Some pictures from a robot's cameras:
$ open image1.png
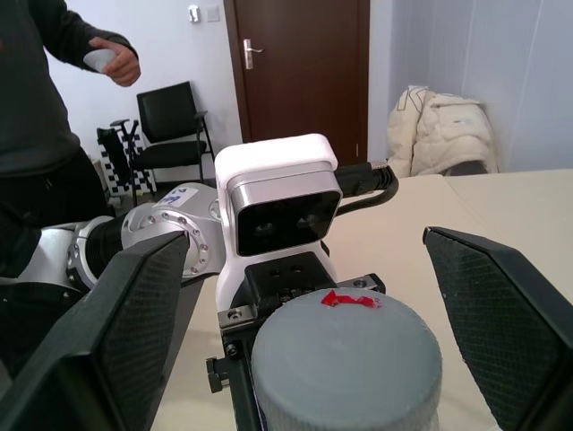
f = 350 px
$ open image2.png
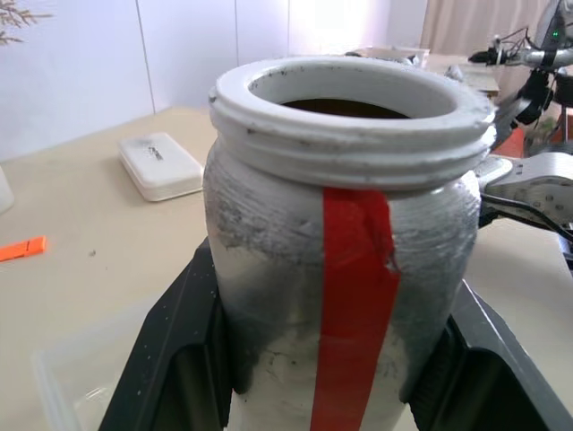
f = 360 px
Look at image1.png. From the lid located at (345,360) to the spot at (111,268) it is 5.4cm.
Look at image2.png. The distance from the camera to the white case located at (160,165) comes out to 45.6cm.
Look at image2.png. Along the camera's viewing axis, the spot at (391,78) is 6.4cm out.
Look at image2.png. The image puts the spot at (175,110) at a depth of 84.5cm.
